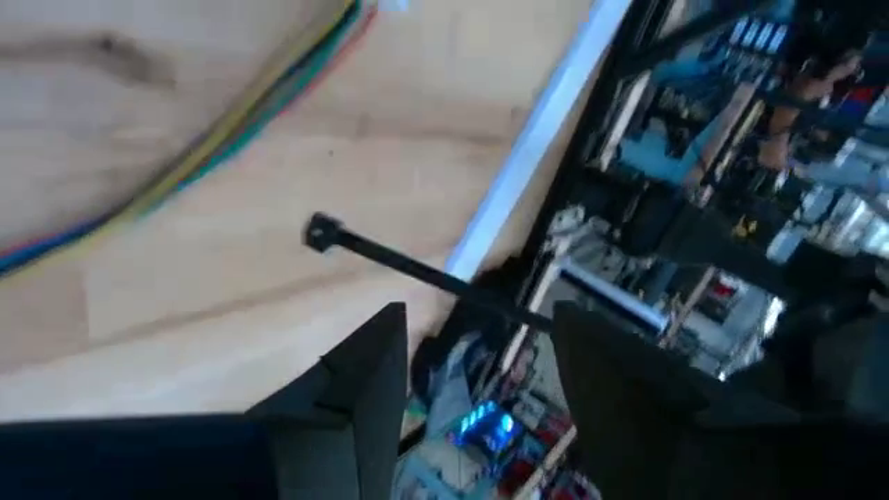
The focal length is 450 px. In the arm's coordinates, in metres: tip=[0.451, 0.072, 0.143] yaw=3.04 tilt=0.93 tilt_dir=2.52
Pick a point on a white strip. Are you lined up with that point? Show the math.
White strip: pixel (597, 32)
Where the gripper would land if lowered straight down: (183, 121)
Gap right in the image ≈ 0.360 m
Gap up in the image ≈ -0.053 m (measured parallel to the ground, though from here the point appears above the landing spot)
Image right, in the arm's axes = (cos(yaw), sin(yaw)) = (cos(3.04), sin(3.04)) = (-0.995, 0.101)
Image up, in the arm's axes = (-sin(yaw), cos(yaw)) = (-0.101, -0.995)
Move = gap right × image right + gap up × image up = 0.360 × (-0.995, 0.101) + (-0.053) × (-0.101, -0.995) = (-0.353, 0.089) m
New position = tip + move = (0.451, 0.072) + (-0.353, 0.089) = (0.098, 0.161) m
Length of the move = √((-0.353)² + 0.089²) = 0.364 m
Lined up (within 0.02 m)? 0.364 ≥ 0.02, so no
